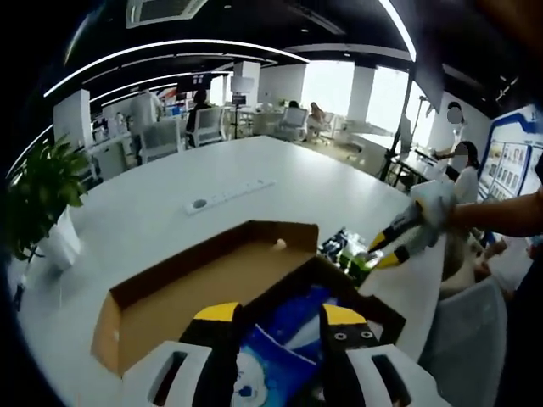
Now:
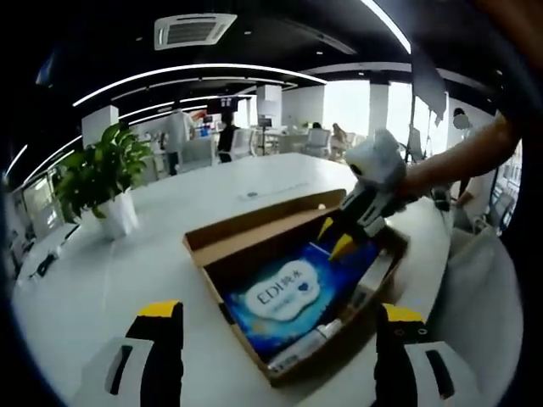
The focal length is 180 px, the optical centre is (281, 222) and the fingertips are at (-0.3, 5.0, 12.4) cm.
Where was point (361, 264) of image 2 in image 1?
[323, 351]
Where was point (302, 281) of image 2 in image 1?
[243, 384]
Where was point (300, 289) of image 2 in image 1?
[241, 394]
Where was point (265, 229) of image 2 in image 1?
[206, 279]
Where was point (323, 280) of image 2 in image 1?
[272, 378]
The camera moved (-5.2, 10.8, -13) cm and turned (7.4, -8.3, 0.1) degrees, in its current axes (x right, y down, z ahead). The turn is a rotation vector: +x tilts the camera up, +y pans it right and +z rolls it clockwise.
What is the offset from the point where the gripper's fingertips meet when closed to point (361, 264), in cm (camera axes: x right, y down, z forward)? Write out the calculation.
Same point in image 1: (323, 351)
Lens distortion: too large to triangulate
Estimated depth ≈ 26.5 cm
Right of the camera ≈ 13.1 cm
Down from the camera ≈ 6.7 cm
Offset = (right, down, depth) - fingertips = (13.1, 6.7, 26.5) - (-0.3, 5.0, 12.4) = (13.4, 1.7, 14.1) cm
Would closing now pinch that exact spot? no
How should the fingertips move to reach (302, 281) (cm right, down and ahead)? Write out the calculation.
Same point in image 1: (243, 384)
Lens distortion: too large to triangulate
Estimated depth ≈ 24.6 cm
Right of the camera ≈ 3.1 cm
Down from the camera ≈ 8.4 cm
Offset = (right, down, depth) - fingertips = (3.1, 8.4, 24.6) - (-0.3, 5.0, 12.4) = (3.4, 3.4, 12.2) cm
Would closing now pinch that exact spot? no
